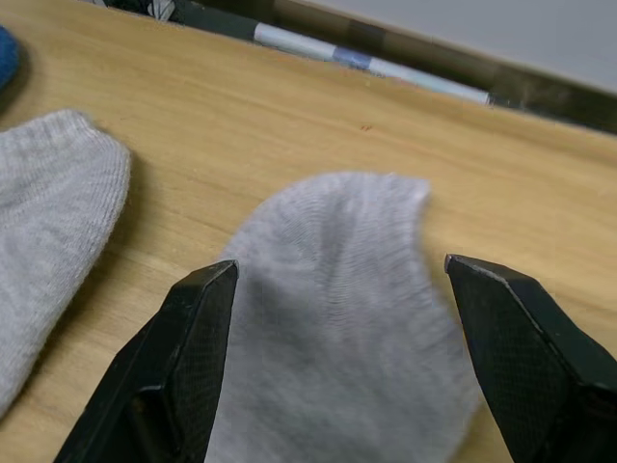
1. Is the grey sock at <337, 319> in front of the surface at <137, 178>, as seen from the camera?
yes
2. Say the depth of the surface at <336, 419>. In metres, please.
0.102 m
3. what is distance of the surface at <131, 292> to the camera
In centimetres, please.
12.1 cm
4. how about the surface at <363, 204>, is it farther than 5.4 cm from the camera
yes
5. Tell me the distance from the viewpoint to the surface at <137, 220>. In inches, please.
5.1 in
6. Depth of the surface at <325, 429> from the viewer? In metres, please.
0.101 m
